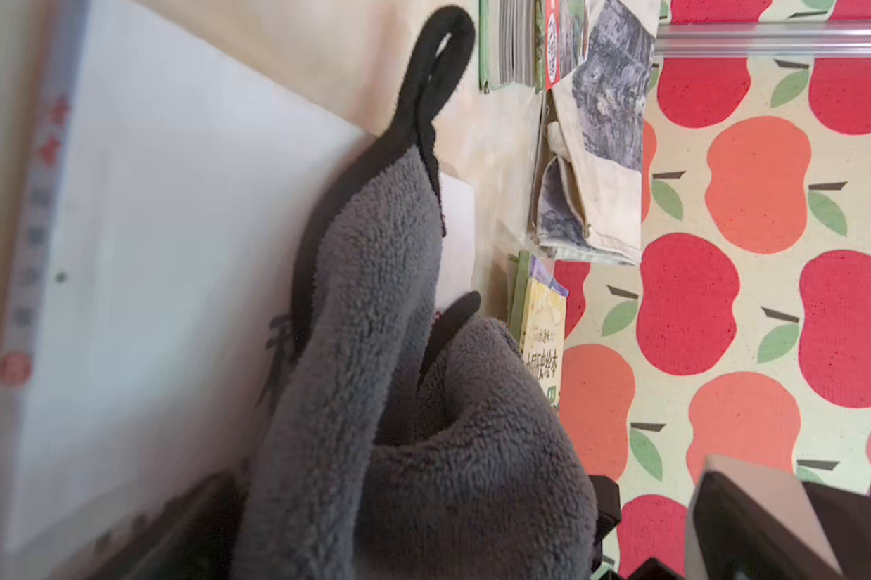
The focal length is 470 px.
The cloth @ (595, 133) is to the right of the end effector, true? (Y/N) Answer: Y
Would moving the gripper 0.58m in its pointing direction leave it still before the cloth @ (595, 133)? (Y/N) Answer: N
